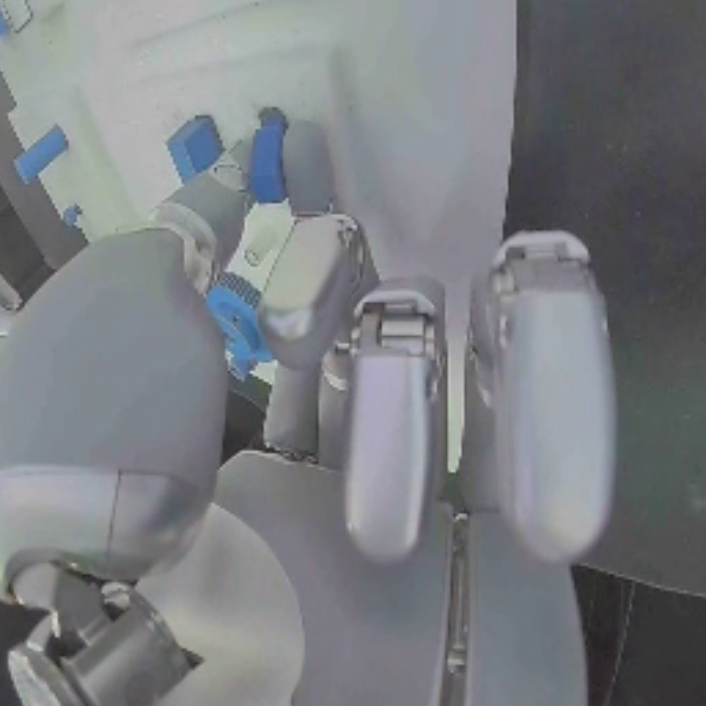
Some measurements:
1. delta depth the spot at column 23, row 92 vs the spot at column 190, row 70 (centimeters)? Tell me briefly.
Estimated 6.3 cm.
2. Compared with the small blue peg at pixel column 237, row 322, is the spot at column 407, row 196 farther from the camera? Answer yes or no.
no
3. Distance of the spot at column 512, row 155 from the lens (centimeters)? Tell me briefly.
9.8 cm.
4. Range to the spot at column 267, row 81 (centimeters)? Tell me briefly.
Roughly 10.5 cm from the viewpoint.
